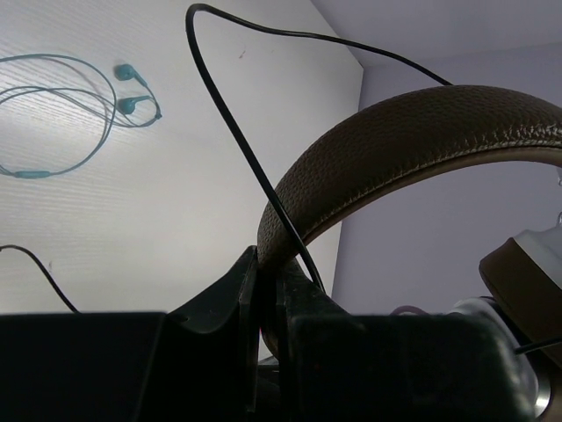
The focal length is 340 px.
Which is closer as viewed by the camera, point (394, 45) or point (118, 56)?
point (118, 56)

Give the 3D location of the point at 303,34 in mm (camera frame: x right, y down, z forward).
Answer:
(38, -343, 647)

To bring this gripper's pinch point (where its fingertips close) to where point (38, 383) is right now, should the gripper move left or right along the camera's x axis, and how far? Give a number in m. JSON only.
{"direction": "left", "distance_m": 0.016}

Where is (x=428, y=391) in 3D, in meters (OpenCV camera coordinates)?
(0.013, 0.016, 0.030)

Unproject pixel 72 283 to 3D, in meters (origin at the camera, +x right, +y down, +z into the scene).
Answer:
(-0.218, 0.070, 0.352)

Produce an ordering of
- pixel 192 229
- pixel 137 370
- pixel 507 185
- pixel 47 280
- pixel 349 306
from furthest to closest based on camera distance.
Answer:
pixel 349 306, pixel 507 185, pixel 192 229, pixel 47 280, pixel 137 370

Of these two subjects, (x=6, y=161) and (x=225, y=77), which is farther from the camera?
(x=225, y=77)

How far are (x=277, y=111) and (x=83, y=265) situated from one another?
40.1cm

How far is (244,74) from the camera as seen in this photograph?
530mm

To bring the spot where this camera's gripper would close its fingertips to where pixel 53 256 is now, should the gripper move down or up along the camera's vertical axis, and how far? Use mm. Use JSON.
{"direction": "down", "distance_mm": 23}

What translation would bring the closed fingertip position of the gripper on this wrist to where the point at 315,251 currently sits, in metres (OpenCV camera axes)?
(0.080, 0.066, 0.642)

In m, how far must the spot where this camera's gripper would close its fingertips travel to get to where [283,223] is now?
0.045

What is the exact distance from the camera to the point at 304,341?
33mm

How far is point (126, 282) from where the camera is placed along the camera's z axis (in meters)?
0.403

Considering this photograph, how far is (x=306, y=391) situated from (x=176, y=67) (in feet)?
1.529

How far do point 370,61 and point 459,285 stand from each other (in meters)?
0.585

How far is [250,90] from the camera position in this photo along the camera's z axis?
21.47 inches

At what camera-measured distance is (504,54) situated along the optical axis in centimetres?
73.8

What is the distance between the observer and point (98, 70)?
13.76 inches

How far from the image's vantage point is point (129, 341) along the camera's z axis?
1.31 inches

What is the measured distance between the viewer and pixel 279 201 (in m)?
0.113

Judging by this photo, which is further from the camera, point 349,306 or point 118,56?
point 349,306

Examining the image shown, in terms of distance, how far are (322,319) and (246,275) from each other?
75 mm

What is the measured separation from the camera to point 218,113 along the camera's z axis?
0.493 m

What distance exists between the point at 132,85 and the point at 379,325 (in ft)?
1.380

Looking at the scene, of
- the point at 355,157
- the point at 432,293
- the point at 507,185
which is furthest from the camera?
the point at 432,293

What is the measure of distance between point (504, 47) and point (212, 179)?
70.0 centimetres
